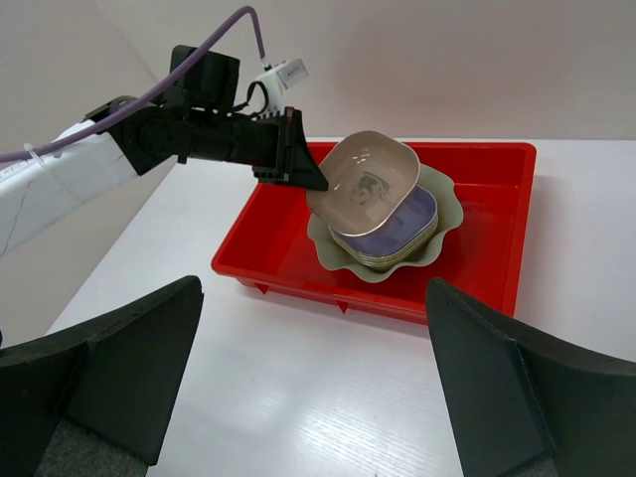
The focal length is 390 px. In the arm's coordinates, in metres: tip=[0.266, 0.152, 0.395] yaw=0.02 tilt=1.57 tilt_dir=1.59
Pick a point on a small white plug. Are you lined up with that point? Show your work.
Small white plug: at (285, 73)
Going straight down, the gripper lands at: (440, 465)
Error right in the image ≈ -0.079 m
Error up in the image ≈ 0.375 m
Image right, in the arm's axes = (cos(yaw), sin(yaw)) = (cos(0.02), sin(0.02)) = (1.000, 0.020)
Image up, in the arm's axes = (-sin(yaw), cos(yaw)) = (-0.020, 1.000)
Move = error right · image right + error up · image up = -0.079 · (1.000, 0.020) + 0.375 · (-0.020, 1.000) = (-0.086, 0.373) m
New position = tip + move = (0.266, 0.152) + (-0.086, 0.373) = (0.180, 0.525) m
Length of the move = √((-0.086)² + 0.373²) = 0.383 m
Lined up (within 0.02 m)? 0.383 ≥ 0.02, so no
